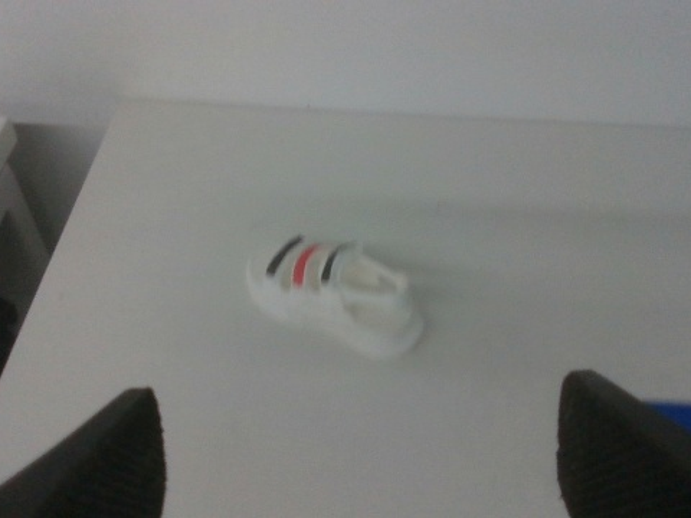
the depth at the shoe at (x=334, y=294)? 406 millimetres
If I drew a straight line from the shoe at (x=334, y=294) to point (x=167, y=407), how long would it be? 123 millimetres
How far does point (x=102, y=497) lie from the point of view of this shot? 92 millimetres
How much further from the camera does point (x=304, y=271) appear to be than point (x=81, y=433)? 322 millimetres
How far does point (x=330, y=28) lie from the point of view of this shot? 554 millimetres
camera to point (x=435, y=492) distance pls 367 millimetres
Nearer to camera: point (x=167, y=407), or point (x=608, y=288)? point (x=167, y=407)
